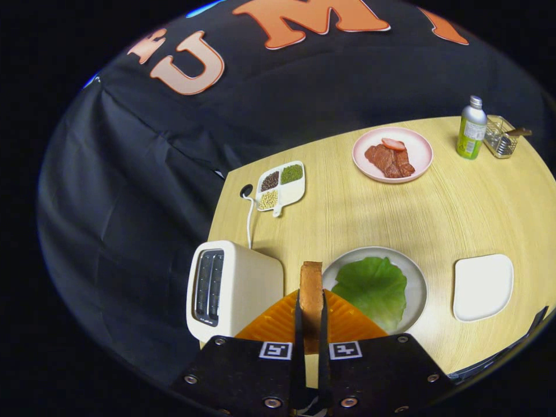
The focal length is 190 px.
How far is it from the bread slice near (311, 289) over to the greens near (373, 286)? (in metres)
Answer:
0.213 m or so.
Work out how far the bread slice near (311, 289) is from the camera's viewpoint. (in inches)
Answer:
The camera is 4.5 in from the bread slice near (311, 289).
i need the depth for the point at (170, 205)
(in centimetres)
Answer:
About 89.8 cm from the camera.
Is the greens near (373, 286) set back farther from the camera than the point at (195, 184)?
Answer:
no
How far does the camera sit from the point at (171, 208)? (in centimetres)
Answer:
Maybe 90.4 cm.
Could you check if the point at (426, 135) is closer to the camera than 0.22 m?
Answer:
no
